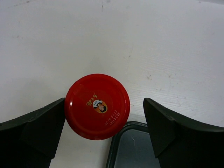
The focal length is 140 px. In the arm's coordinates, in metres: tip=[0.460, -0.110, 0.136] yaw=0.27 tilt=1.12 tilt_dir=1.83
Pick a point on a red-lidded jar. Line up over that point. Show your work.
Red-lidded jar: at (97, 112)
Where the gripper would land: (104, 101)
Gap right in the picture ≈ -0.007 m
Gap up in the picture ≈ -0.013 m
Picture right, in the arm's axes = (cos(yaw), sin(yaw)) = (cos(0.27), sin(0.27)) = (0.964, 0.267)
Picture up, in the arm's axes = (-sin(yaw), cos(yaw)) = (-0.267, 0.964)
Move = gap right × picture right + gap up × picture up = -0.007 × (0.964, 0.267) + (-0.013) × (-0.267, 0.964) = (-0.003, -0.014) m
New position = tip + move = (0.460, -0.110) + (-0.003, -0.014) = (0.457, -0.124) m
Distance to move = √((-0.003)² + (-0.014)²) = 0.014 m
Lined up before moving (within 0.02 m)? 0.014 < 0.02, so yes
